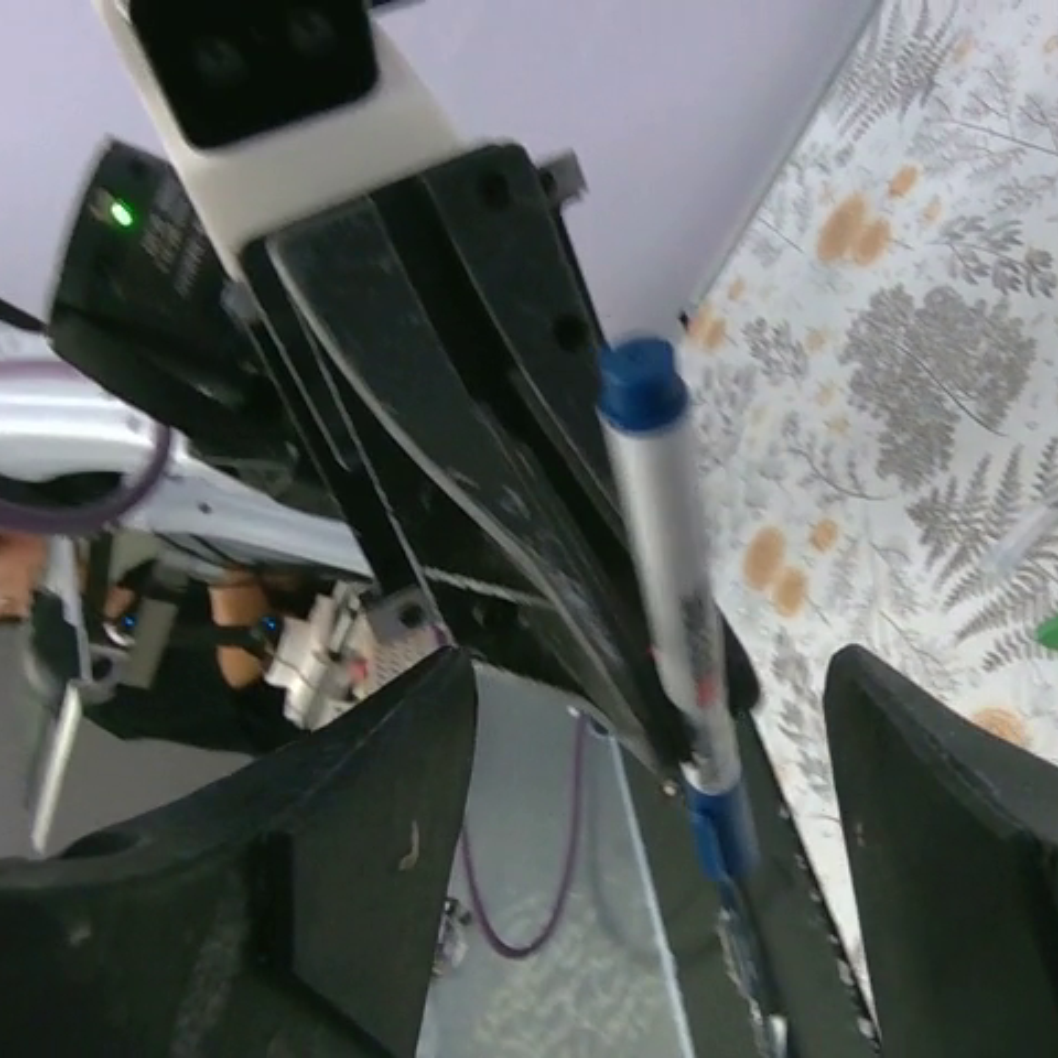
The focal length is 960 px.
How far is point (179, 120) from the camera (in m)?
0.179
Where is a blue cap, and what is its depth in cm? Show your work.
Position in the image: (642, 386)
Edge pixels: (643, 338), (643, 430)
Size in pixels = 430 - 338 = 92 px
Actual size: about 1.1 cm
Depth = focal length * actual size / size in pixels = 960 * 1.1 / 92 = 11.5 cm
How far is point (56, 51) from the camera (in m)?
0.644
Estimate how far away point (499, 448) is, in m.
0.174
